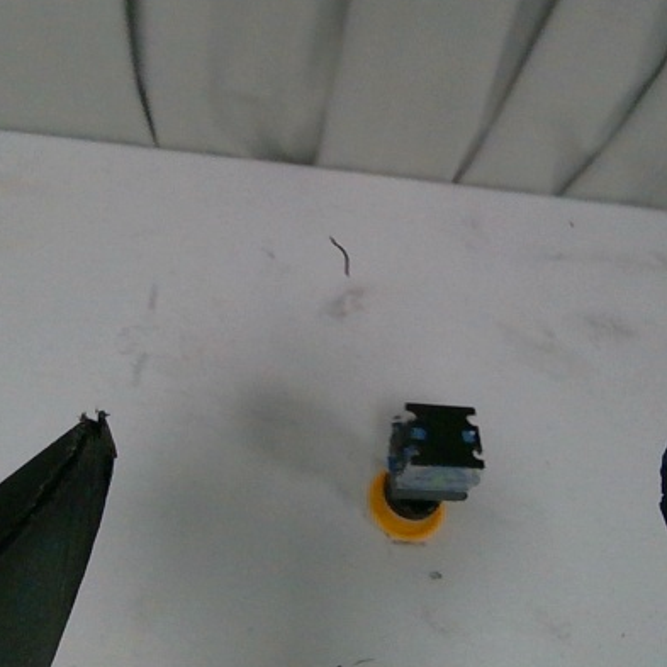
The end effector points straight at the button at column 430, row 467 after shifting 38 millimeters to the right and 135 millimeters down.
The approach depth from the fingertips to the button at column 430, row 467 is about 125 millimeters.
